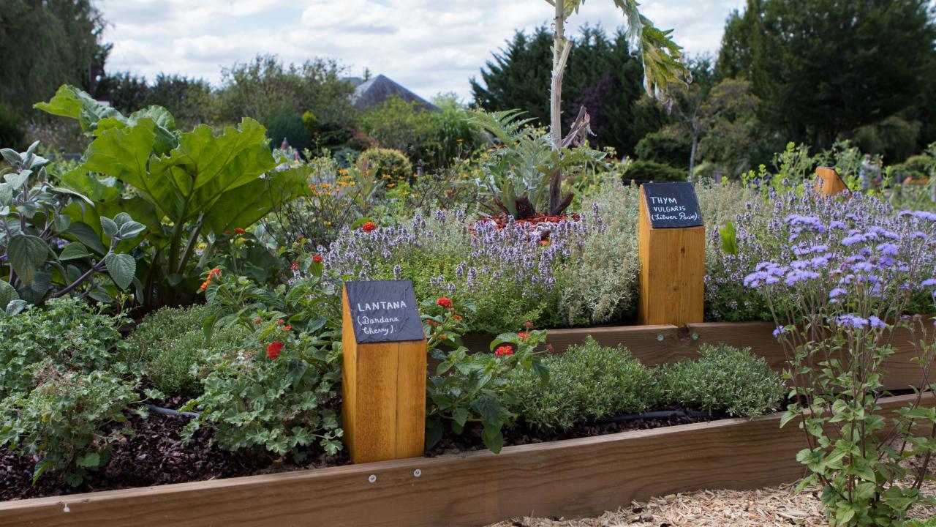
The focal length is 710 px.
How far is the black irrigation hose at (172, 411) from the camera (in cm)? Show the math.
Opposite edges: (145, 406), (198, 415)
Actual size ≈ 19.1 cm
Size in pixels = sqrt((198 - 145)^2 + (415 - 406)^2) = 54 px
Distance from the camera = focal length * actual size / size in pixels = 710 * 19.1 / 54 = 251.1 cm
